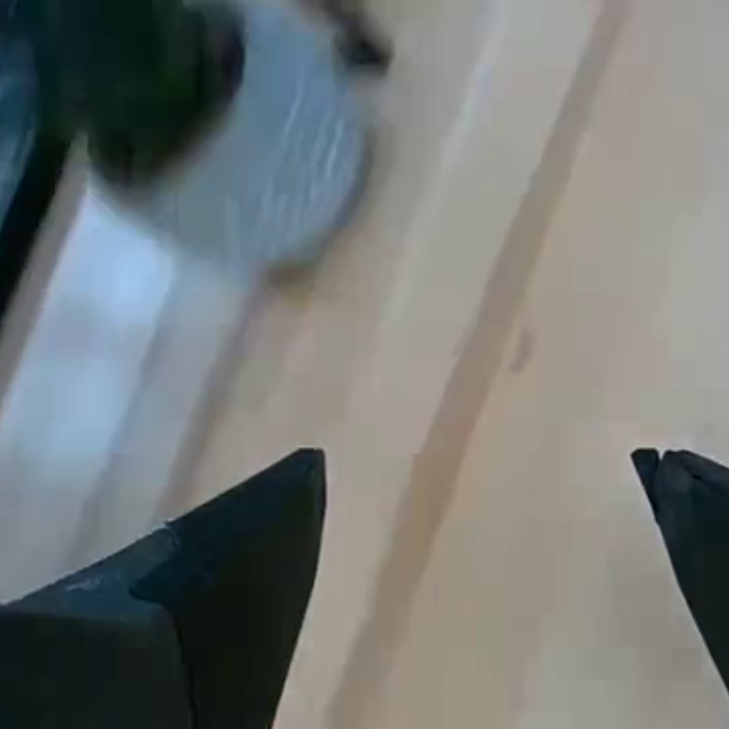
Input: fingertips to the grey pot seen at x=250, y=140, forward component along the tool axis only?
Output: That'd be 0.131 m.
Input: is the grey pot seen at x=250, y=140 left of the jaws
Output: Yes
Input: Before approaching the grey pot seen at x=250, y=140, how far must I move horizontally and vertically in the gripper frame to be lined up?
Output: Move the gripper 0.066 m to the left and 0.053 m up.
